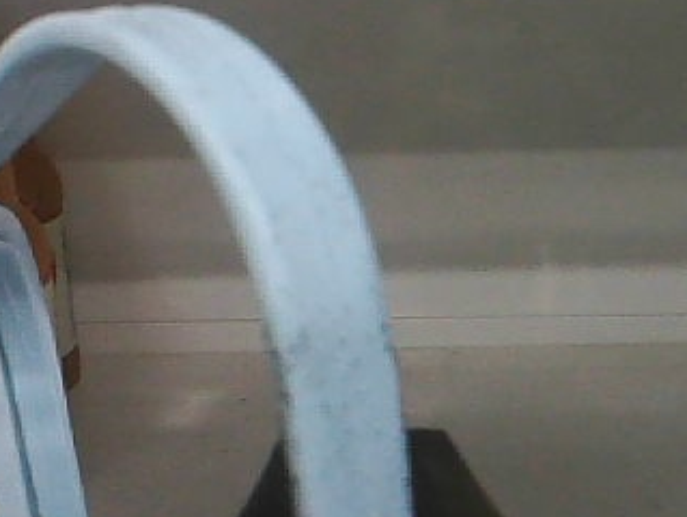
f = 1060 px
From the lens, the spot at (371, 328) is about 0.088 m away.
The spot at (29, 121) and the spot at (683, 453) differ in depth, and the closer of them is the spot at (29, 121).
The spot at (444, 227) lies at a distance from the spot at (399, 147) of about 0.057 m.
In this image, the depth of the spot at (399, 147) is roughly 0.623 m.
The camera sees the spot at (444, 227) at a depth of 0.642 m.
